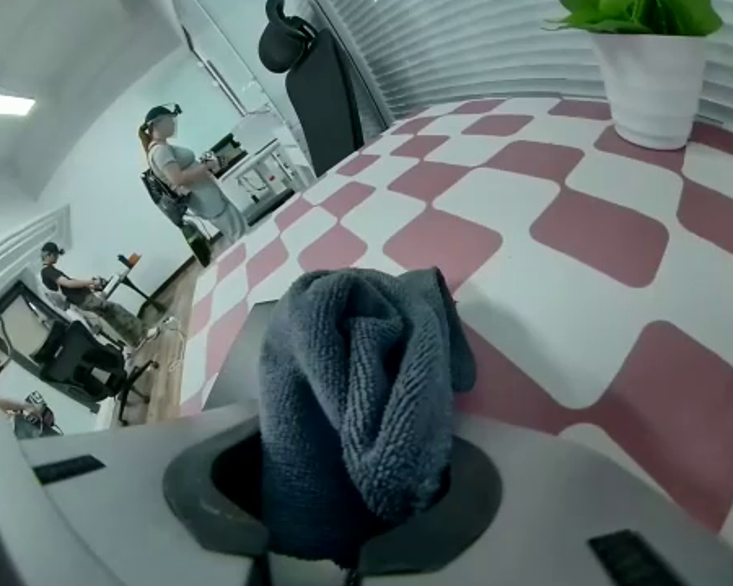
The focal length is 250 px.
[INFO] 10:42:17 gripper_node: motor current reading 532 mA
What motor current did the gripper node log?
The logged motor current was 532 mA.
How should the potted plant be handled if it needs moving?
Hold it by the pot, keep upright
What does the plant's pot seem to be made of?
The pot looks like it is made of smooth white plastic or ceramic.
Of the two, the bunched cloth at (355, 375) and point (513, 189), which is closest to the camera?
The bunched cloth at (355, 375)
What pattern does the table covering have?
A dark pink and white check
